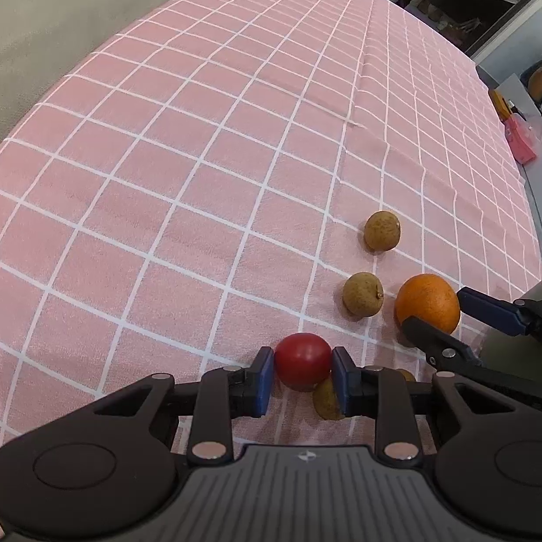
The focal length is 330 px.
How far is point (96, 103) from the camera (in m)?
0.17
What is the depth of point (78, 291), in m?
0.14
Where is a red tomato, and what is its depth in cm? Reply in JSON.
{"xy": [303, 355], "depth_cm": 14.4}
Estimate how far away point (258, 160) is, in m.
0.22
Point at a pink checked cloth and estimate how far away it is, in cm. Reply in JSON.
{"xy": [172, 215], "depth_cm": 17.6}
